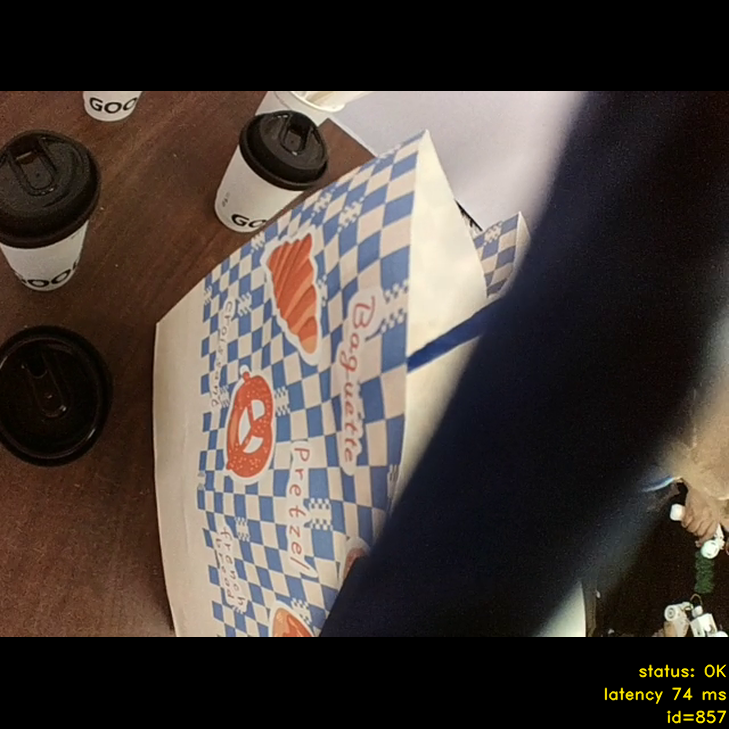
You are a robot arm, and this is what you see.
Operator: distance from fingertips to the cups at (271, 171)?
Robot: 31 cm
